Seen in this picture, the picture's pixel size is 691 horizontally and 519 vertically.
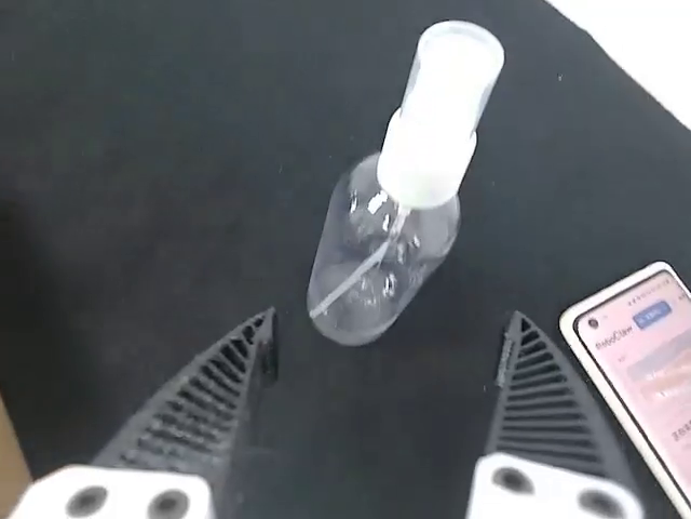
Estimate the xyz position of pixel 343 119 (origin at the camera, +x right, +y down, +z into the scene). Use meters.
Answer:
(0.003, -0.075, 0.278)

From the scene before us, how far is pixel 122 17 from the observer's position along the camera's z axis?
28.7 centimetres

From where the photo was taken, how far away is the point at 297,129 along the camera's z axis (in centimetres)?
27.2

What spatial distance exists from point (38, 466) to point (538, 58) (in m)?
0.35

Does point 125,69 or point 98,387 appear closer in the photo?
point 98,387

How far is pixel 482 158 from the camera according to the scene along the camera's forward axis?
27.8cm

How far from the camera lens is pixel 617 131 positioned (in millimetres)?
301

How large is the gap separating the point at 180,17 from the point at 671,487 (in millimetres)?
350

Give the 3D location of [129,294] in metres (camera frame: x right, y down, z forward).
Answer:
(-0.096, 0.019, 0.225)

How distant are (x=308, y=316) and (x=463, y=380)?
3.05 inches

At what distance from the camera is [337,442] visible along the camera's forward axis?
0.688 feet

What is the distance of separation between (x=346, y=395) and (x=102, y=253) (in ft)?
0.43

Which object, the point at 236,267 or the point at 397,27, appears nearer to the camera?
the point at 236,267

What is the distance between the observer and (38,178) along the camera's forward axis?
242 millimetres

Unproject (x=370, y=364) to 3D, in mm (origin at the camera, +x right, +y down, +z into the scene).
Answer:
(15, 51, 224)

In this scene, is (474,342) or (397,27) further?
(397,27)

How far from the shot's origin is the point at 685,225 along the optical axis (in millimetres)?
277

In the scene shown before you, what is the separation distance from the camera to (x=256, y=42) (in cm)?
29.2

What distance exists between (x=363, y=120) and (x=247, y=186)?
7.8 centimetres

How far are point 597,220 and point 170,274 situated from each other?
0.745ft

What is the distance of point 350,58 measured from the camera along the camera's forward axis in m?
0.30
